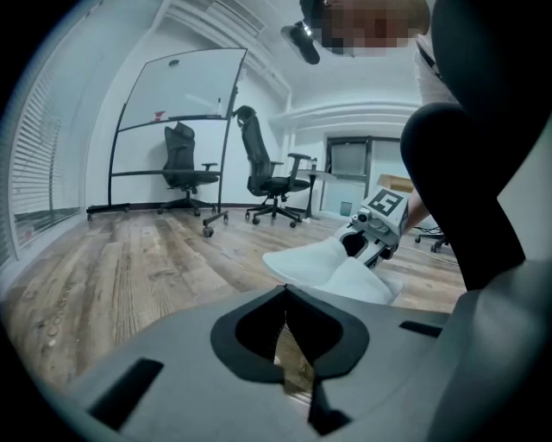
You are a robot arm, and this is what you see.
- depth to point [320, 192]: 2.68 meters
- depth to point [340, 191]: 2.58 meters
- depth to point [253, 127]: 0.96 meters
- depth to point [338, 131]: 2.23 meters
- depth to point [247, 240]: 0.72 meters
